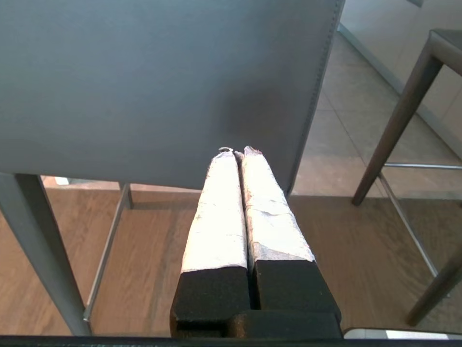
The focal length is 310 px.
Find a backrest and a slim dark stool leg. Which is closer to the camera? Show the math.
Backrest: at (96, 89), depth ≈ 26.8 cm
Slim dark stool leg: at (428, 66), depth ≈ 73.1 cm
Compare the depths: 26.8 < 73.1
Closer: backrest
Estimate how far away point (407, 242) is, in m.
0.958
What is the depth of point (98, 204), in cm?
102.2
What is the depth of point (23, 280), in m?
0.820
